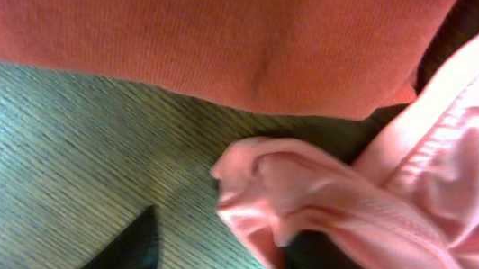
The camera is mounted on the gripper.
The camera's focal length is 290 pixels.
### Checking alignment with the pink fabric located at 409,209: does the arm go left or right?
right

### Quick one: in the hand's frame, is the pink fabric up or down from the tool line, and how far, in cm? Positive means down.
-0.6

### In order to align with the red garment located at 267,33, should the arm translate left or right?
right

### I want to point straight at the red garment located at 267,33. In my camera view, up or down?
up

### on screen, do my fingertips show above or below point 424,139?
below

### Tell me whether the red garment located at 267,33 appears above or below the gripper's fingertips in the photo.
above

